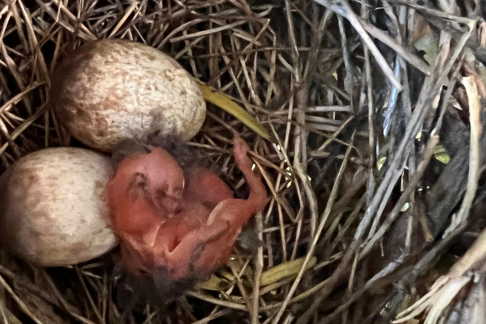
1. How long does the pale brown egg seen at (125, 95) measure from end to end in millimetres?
25 mm
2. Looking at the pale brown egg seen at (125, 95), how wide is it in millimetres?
17 mm
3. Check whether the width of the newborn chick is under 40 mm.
yes
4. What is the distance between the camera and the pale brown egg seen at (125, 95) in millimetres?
124 mm
